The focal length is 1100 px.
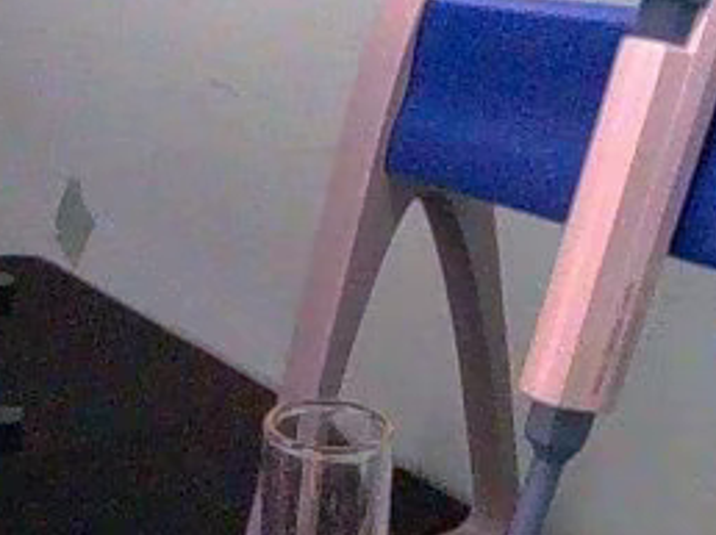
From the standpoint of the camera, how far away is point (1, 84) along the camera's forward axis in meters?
0.929

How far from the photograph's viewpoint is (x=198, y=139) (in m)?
0.718

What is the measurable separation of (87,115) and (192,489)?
0.366 meters

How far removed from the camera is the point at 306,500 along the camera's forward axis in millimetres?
138

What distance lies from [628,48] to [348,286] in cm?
15.3

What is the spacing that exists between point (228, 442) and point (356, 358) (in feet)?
0.288

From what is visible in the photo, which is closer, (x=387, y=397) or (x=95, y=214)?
(x=387, y=397)

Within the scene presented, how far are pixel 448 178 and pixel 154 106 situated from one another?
416mm

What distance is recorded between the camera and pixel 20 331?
767mm

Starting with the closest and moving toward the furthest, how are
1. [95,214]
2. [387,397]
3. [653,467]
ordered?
1. [653,467]
2. [387,397]
3. [95,214]

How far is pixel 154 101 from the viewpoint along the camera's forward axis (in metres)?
0.750

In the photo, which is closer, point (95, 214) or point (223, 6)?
point (223, 6)

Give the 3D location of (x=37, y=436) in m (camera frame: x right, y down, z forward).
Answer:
(-0.185, 0.098, 0.617)

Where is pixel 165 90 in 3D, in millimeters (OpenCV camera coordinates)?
(-132, -121, 739)

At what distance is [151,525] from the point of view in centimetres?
53.8

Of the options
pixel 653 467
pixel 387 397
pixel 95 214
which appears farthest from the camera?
pixel 95 214

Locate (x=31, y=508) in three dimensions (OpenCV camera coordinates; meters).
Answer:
(-0.167, 0.123, 0.545)

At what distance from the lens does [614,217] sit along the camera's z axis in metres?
0.295

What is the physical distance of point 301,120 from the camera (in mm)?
635

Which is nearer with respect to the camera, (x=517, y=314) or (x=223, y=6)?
(x=517, y=314)

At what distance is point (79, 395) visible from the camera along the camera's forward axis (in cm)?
67.2

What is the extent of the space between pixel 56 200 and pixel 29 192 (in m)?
0.054

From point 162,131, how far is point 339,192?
371mm
